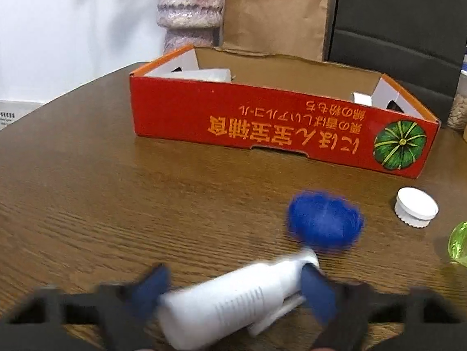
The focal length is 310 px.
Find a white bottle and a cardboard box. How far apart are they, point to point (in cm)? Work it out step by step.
White bottle: pixel (196, 315), depth ≈ 12.1 cm
Cardboard box: pixel (285, 103), depth ≈ 28.0 cm
Gap across the image ≈ 15.1 cm
Depth gap = 28.0 - 12.1 = 15.9 cm
Straight-line distance = √(gap across the image² + depth gap²) = √(15.1² + 15.9²) = 21.9 cm
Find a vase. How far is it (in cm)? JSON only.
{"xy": [190, 8], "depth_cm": 49.6}
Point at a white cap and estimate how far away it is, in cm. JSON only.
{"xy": [415, 208], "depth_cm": 23.0}
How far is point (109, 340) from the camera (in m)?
0.066
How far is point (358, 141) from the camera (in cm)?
29.1
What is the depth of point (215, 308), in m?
0.126
